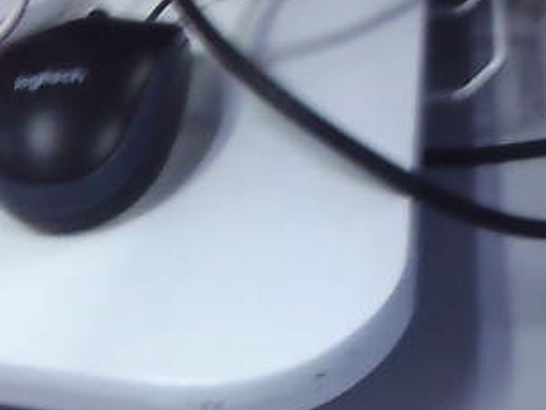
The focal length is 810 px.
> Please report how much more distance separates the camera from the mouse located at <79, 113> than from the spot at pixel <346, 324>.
4.4 centimeters
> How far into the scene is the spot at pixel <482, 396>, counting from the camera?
23.9 centimeters
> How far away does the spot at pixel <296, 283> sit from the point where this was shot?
20.6 centimeters
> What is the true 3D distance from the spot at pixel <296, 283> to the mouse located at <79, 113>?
8.0 centimeters
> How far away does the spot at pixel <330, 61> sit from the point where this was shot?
29.4 centimeters
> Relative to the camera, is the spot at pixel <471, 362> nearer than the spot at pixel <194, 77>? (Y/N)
Y
